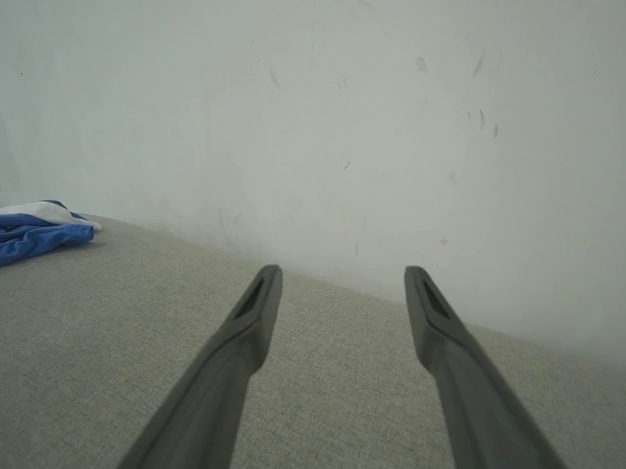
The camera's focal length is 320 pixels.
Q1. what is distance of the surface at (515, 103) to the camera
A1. Roughly 318 millimeters.

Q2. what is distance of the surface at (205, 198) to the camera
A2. Roughly 611 millimeters.

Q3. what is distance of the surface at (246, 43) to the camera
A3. Roughly 438 millimeters.

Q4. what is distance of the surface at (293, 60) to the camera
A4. Roughly 416 millimeters.

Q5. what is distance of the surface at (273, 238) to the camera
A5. Roughly 573 millimeters.

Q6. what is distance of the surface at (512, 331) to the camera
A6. Roughly 431 millimeters.

